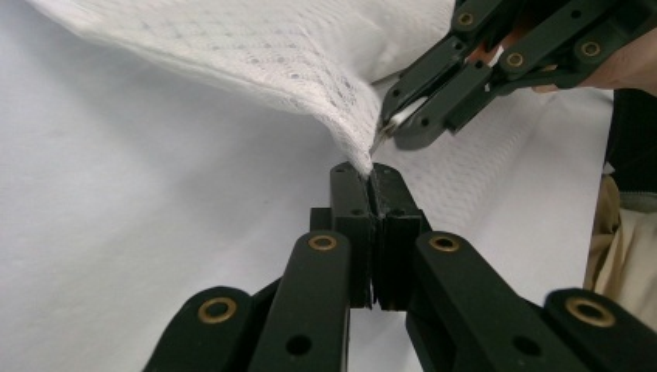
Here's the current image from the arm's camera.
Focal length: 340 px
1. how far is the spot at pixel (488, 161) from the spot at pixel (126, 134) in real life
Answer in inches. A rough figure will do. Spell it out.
Eight inches.
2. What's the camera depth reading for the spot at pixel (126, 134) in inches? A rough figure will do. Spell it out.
Five inches.
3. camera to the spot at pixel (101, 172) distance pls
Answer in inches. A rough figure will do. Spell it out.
Five inches.
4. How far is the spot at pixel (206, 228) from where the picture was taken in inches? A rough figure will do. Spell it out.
Five inches.
